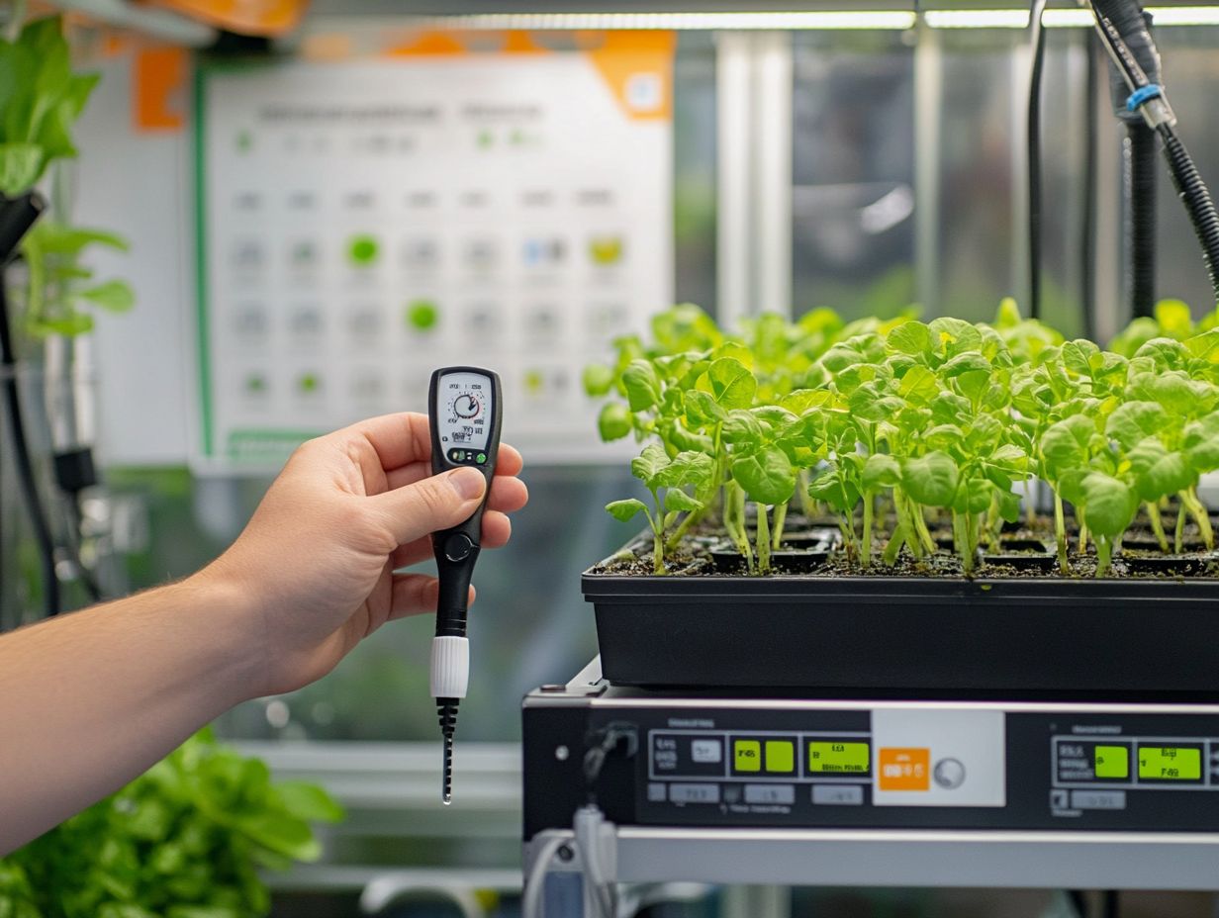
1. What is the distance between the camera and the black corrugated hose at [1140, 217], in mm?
Approx. 1488 mm.
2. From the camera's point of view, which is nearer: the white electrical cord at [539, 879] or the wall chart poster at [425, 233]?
The white electrical cord.
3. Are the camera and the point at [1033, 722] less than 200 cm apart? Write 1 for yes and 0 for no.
1
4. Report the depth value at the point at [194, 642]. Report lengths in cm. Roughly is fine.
Approx. 126 cm.
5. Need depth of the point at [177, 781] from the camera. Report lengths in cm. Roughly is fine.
Approx. 191 cm.
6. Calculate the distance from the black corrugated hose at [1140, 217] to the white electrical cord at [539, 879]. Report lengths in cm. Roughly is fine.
Approx. 79 cm.
